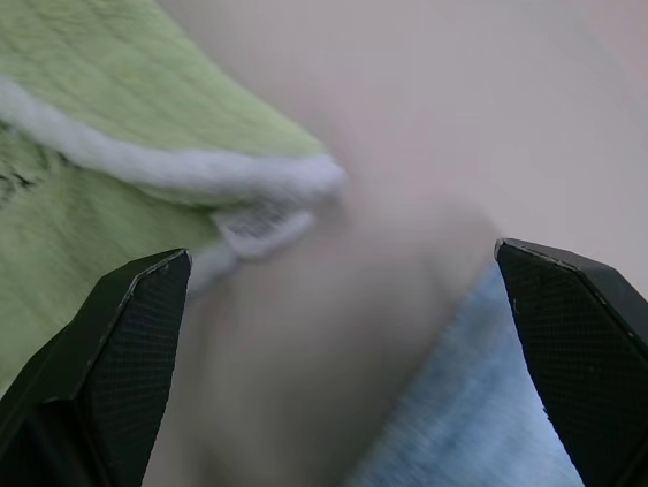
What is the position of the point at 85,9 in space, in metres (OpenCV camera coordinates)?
(-0.067, -0.066, 0.122)

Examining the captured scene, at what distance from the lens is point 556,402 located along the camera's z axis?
8.3 centimetres

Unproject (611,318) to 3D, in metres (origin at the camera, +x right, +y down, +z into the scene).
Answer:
(0.042, 0.011, 0.068)

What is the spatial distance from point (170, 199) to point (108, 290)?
40 millimetres

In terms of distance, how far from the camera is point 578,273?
77 mm

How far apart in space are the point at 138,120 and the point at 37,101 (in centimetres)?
2.7

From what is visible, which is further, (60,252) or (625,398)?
(60,252)

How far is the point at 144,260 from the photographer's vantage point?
8.8 cm

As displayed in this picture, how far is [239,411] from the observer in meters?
0.117

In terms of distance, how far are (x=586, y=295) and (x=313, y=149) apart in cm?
7.4

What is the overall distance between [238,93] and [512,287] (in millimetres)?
87

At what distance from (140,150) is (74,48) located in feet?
0.126

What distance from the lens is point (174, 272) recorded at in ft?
0.299

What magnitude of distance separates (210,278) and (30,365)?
0.214 feet

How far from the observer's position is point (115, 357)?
65 millimetres

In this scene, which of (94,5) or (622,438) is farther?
(94,5)

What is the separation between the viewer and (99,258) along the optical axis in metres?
0.108

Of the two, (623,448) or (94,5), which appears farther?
(94,5)

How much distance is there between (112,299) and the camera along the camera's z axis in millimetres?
70

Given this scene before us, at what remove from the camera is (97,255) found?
0.356ft

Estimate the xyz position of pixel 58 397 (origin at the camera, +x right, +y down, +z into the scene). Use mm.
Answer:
(-33, 19, 55)
